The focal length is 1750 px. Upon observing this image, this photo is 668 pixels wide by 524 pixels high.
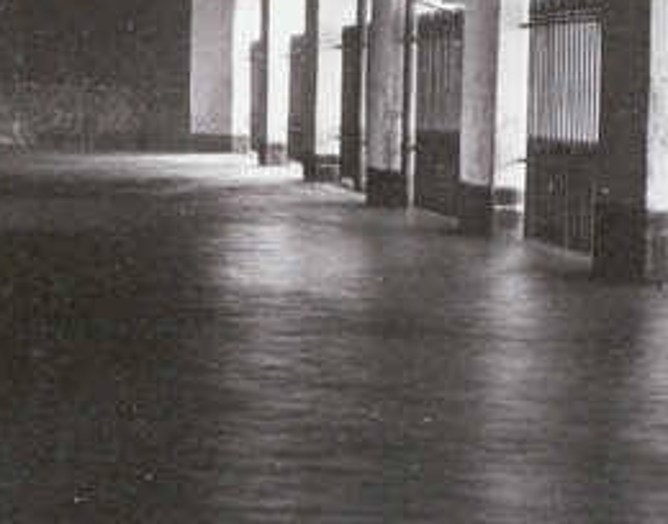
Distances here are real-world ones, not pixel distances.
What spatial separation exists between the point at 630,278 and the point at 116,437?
6.10 metres

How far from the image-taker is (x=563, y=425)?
6327mm

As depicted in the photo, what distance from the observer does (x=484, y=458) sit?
570 centimetres

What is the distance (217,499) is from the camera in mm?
5027

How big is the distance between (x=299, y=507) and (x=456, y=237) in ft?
32.5

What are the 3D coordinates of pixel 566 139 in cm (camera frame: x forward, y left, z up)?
(1371, -181, 96)

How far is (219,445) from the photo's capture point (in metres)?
5.81

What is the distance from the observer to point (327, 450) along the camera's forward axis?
5.77 metres

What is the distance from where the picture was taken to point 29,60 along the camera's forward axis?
3212 cm

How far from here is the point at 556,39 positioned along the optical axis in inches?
544

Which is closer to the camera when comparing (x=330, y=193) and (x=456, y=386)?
(x=456, y=386)

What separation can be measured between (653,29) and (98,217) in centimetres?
645

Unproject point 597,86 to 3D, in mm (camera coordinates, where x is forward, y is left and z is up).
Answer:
(12981, -1947, 1304)

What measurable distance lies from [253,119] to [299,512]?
2780 centimetres

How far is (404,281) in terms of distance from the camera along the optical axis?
1114 centimetres

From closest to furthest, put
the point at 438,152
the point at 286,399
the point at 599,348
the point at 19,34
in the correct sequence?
the point at 286,399, the point at 599,348, the point at 438,152, the point at 19,34

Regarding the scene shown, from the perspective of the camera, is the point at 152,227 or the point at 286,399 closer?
the point at 286,399

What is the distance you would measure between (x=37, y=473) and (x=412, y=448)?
1266mm

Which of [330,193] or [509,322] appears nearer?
[509,322]

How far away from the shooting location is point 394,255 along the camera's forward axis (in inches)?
509

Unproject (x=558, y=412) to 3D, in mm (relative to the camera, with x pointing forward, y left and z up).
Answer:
(6593, -833, -555)

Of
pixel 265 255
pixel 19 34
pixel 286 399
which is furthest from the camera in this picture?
pixel 19 34

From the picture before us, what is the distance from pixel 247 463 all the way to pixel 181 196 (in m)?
13.8
